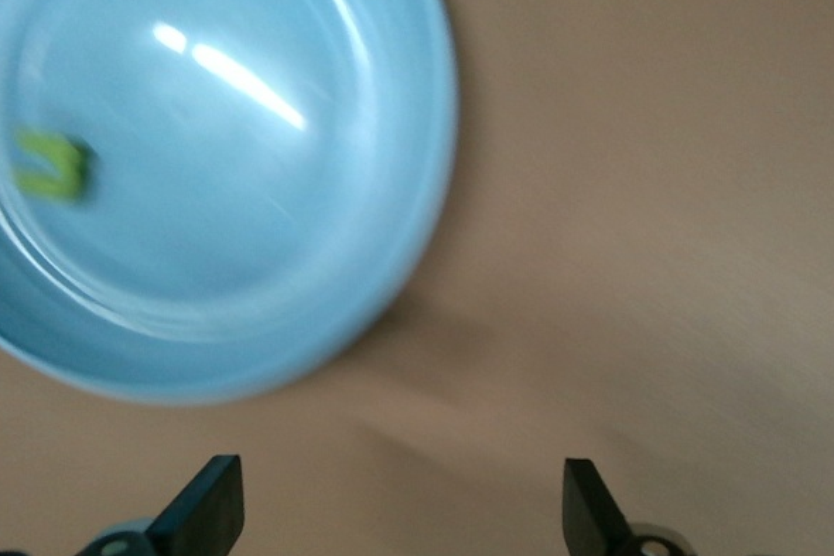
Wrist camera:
How far left/right must the TCP travel to sit in line with the small green letter near (74, 169)? A rough figure will do. Reply in plain English. -> The lateral offset of the small green letter near (74, 169) from the gripper fingertips is 12 centimetres to the left.
By how much should the gripper move forward to bring its tips level with the small green letter near (74, 169)? A rough figure will do. Reply in plain English. -> To be level with the small green letter near (74, 169), the gripper must still advance 3 centimetres.
How far do you have to raise or lower the gripper, in its own frame, to point straight at the small green letter near (74, 169)? A rough figure will do. Reply in plain English. -> In the tool frame, the up-or-down offset from the tool line to the small green letter near (74, 169) is 10 centimetres up.
